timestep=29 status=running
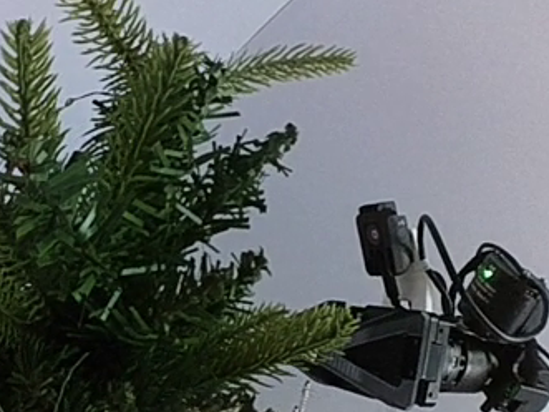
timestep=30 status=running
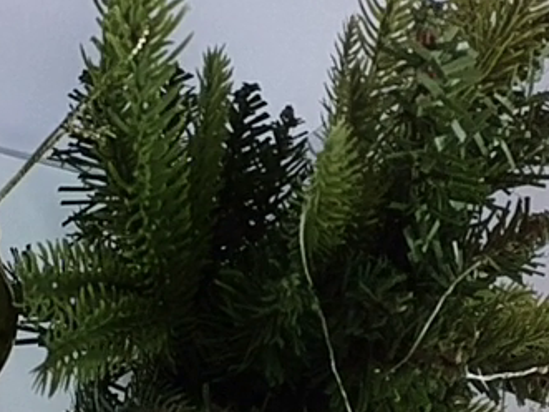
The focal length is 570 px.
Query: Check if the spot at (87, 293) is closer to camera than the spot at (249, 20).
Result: yes
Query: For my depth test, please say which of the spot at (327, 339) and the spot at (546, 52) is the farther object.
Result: the spot at (546, 52)
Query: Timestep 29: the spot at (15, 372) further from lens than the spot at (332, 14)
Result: no
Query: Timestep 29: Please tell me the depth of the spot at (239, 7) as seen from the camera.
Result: 83.0 centimetres
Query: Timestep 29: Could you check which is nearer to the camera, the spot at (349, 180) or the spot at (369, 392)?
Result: the spot at (369, 392)
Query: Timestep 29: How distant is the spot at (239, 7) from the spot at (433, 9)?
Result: 31.3 centimetres
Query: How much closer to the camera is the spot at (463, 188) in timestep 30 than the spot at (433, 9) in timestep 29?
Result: 71.1 centimetres
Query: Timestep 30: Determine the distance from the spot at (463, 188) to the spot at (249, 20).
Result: 54.6 centimetres
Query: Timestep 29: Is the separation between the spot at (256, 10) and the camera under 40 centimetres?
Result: no
